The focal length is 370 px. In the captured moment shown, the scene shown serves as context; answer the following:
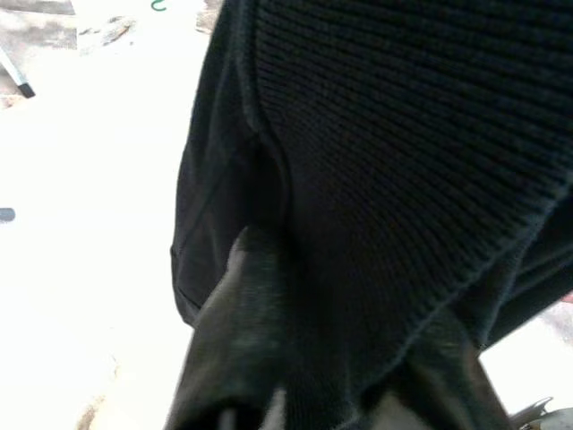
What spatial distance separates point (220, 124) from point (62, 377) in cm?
73.1

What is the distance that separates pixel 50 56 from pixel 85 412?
88.4 centimetres

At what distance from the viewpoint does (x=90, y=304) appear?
2.267ft

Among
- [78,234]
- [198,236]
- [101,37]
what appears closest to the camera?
[198,236]

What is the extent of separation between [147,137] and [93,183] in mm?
167

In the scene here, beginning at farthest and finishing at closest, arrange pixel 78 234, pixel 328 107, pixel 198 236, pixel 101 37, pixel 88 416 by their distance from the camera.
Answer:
pixel 101 37, pixel 78 234, pixel 88 416, pixel 198 236, pixel 328 107

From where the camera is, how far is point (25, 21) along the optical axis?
39.53 inches

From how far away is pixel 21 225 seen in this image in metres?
0.746

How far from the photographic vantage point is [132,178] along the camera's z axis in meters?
0.829

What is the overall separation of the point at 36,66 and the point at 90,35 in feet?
0.567

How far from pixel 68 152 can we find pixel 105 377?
51.5 centimetres

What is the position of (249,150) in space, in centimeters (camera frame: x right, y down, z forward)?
(-1.0, -1.5, 8.7)

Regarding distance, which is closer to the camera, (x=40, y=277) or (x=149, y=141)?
(x=40, y=277)

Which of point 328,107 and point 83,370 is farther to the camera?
point 83,370

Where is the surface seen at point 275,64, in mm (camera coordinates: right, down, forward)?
(-3, -27, 64)

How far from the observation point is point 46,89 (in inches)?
35.84

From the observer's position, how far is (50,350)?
0.644m

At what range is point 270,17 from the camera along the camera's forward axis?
0.062m

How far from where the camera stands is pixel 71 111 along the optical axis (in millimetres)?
890

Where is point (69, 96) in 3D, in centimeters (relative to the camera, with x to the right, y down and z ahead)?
(-56.4, -29.8, 90.9)

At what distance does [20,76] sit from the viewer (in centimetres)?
87.2

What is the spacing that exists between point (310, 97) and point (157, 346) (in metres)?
0.715
